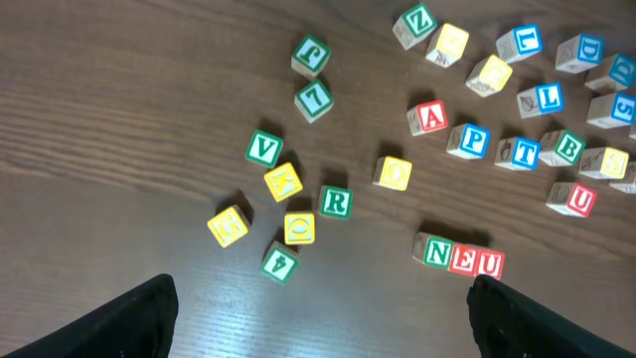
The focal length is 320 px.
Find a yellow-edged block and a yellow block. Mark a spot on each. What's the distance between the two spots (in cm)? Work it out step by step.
Yellow-edged block: at (229, 225), depth ≈ 31.8 cm
Yellow block: at (281, 178), depth ≈ 32.3 cm
Difference in the image plane ≈ 6.9 cm
Depth difference = 32.3 − 31.8 = 0.5 cm
Distance = √(difference in the image plane² + depth difference²) = √(6.9² + 0.5²) = 6.9 cm
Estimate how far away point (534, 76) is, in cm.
38.6
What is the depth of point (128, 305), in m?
0.076
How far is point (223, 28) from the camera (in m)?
0.347
